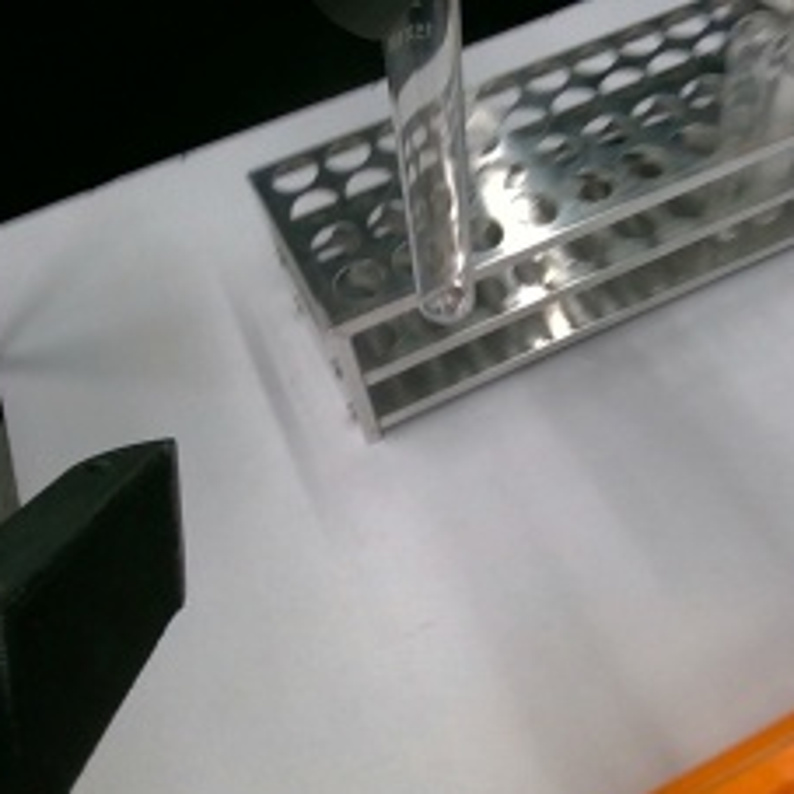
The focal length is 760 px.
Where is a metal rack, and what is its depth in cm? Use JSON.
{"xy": [631, 208], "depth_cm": 27.8}
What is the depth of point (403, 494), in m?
0.303
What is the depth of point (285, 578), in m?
0.290
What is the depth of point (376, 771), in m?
0.246
